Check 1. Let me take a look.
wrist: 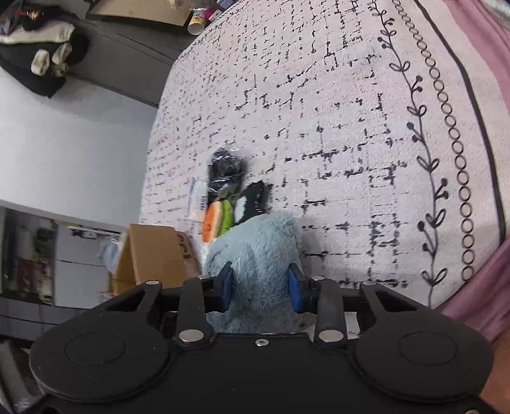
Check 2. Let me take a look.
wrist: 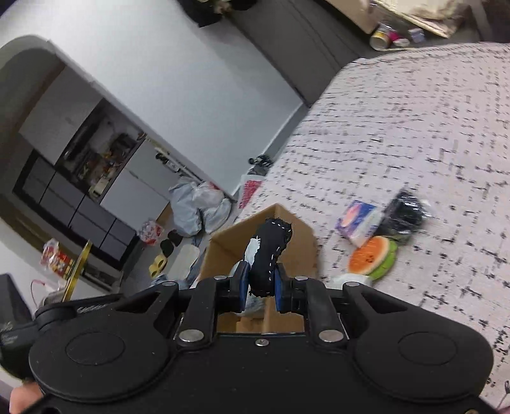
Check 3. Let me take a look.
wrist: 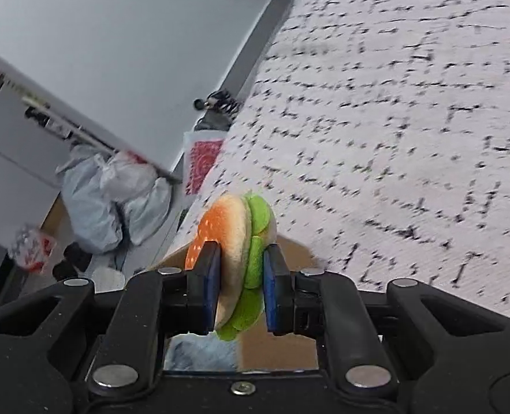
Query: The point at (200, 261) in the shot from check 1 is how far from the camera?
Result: It's 32.8 cm away.
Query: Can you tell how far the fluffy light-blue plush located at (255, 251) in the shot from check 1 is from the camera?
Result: Estimated at 13.5 cm.
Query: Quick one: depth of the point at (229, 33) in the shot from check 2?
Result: About 126.8 cm.
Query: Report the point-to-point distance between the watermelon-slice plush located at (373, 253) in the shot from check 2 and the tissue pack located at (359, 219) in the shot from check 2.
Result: I'd say 4.9 cm.
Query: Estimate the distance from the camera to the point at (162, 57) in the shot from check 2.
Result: It's about 110.5 cm away.
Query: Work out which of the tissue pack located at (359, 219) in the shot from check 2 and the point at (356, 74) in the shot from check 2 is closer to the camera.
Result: I'd say the tissue pack located at (359, 219) in the shot from check 2.
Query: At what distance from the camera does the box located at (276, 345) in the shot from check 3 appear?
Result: I'd say 24.9 cm.
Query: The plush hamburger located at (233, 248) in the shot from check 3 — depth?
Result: Somewhere near 13.7 cm.
